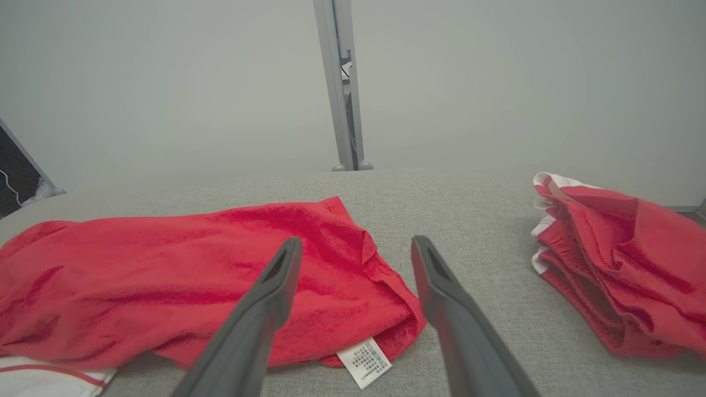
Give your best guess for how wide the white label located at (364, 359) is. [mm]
25mm
